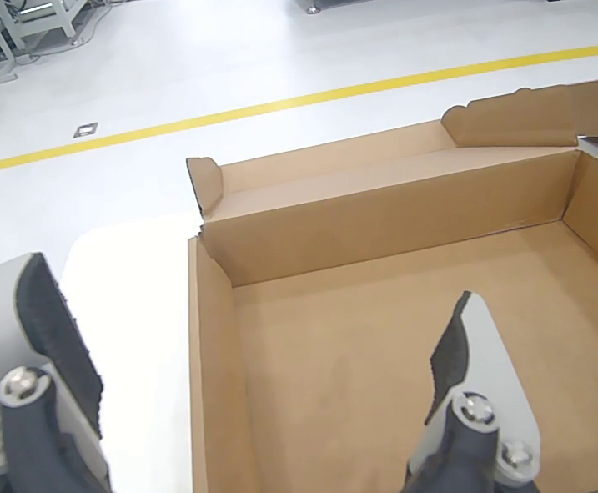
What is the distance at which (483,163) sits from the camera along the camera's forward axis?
13.53 inches

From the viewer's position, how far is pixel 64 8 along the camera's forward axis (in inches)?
120.62

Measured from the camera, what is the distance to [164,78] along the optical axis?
2.505m

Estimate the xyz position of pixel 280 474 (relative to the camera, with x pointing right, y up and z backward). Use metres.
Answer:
(-0.011, -0.143, -0.240)

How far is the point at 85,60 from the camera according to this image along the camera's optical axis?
2.927 metres

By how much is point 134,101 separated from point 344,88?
1.239 metres

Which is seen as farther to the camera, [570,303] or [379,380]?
[570,303]

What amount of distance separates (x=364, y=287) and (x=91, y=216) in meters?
1.621

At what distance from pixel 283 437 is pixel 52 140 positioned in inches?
97.32

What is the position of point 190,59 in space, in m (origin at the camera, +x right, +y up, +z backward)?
(-0.721, 1.250, -2.660)

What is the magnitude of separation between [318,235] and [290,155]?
24.5 cm

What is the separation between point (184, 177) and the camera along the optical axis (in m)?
1.757

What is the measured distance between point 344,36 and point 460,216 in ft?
8.488

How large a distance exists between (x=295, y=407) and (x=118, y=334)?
6.80 inches

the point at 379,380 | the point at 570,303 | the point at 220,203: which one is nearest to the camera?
the point at 379,380

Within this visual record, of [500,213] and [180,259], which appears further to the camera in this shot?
[180,259]

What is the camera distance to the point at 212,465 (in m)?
0.192

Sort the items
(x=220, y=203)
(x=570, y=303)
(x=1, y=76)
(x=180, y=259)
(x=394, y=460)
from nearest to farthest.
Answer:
(x=394, y=460), (x=570, y=303), (x=180, y=259), (x=220, y=203), (x=1, y=76)

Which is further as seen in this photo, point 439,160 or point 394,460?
point 439,160

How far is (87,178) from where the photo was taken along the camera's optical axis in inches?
72.91

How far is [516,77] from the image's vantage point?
203.5 cm

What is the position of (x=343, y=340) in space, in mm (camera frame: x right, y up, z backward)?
(34, -72, -306)

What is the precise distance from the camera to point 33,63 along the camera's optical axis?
306.9 cm
